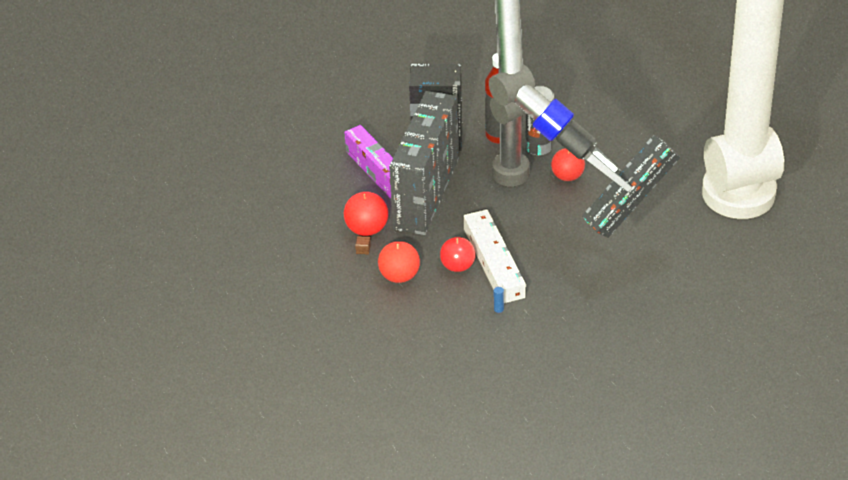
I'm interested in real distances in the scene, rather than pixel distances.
(1) distance from pixel column 519, row 182 to pixel column 532, row 64? Round it.
Solution: About 0.4 m
(2) how far between the box at column 424, row 162 and pixel column 121, row 112
Round it.
Solution: About 0.7 m
(3) Which one is less deep in the scene, the box at column 424, row 162 or pixel column 532, row 64?
Solution: The box at column 424, row 162
(4) Does pixel column 514, row 88 sit beyond the 6 m mark from the camera? (Y/N)
Solution: N
(5) Give me the range from the camera to pixel column 263, row 398. Round it.
Solution: About 2.6 m
(6) I'd like the distance from the camera to pixel column 121, row 112. Round it.
Solution: About 3.1 m
(7) What's the depth to pixel column 407, row 223? Round it.
Solution: About 2.8 m
